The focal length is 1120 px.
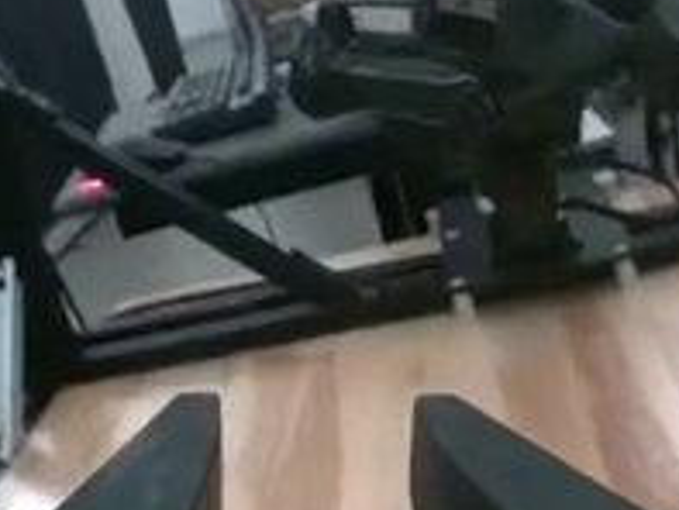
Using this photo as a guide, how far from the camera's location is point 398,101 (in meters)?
0.799

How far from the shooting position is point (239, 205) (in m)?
1.179

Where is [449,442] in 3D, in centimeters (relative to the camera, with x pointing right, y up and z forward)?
(0.9, -1.6, 9.6)

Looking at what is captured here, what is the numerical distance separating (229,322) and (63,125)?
0.187 m

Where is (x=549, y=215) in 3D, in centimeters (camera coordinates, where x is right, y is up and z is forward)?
(13.9, 2.7, 77.9)

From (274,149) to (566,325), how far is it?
0.514m

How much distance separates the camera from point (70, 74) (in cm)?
437.9

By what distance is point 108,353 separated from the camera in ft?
2.725

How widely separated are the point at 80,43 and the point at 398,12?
4.003 m

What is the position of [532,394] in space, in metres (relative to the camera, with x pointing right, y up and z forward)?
(0.106, -0.078, 0.645)

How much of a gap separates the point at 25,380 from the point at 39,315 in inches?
2.02

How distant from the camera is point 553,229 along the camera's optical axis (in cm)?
78.0

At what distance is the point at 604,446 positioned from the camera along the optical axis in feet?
1.887

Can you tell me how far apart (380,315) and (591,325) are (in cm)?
15.1

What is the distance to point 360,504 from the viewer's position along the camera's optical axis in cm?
57.2

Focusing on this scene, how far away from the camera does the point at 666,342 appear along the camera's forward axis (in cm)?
66.7

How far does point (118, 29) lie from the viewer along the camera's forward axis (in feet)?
15.757

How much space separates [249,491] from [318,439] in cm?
5.9
